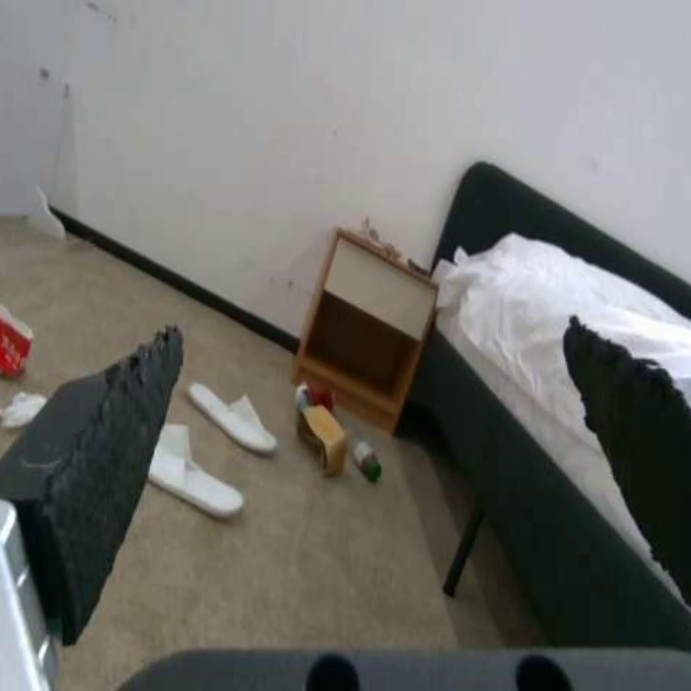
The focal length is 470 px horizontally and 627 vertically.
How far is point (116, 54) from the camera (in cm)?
176.3
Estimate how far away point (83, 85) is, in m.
1.772
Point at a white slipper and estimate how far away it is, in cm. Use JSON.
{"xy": [236, 418], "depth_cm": 116.0}
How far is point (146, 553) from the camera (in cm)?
72.6
